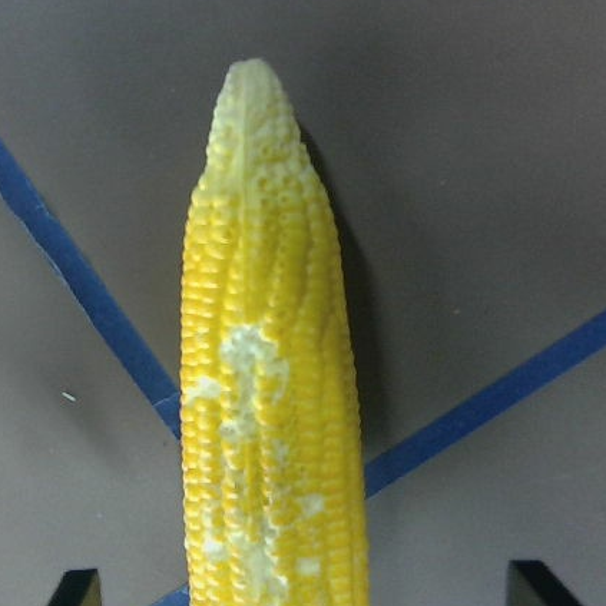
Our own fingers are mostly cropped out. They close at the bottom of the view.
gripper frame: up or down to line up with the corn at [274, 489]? up
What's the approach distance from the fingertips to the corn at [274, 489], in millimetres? 7
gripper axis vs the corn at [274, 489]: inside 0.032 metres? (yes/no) yes
